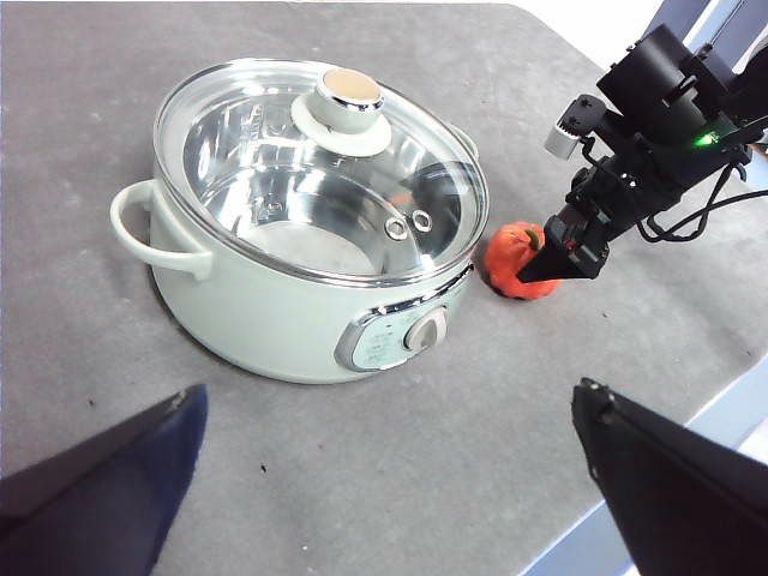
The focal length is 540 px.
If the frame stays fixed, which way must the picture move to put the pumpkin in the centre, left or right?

left

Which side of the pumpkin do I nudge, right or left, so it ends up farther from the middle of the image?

left

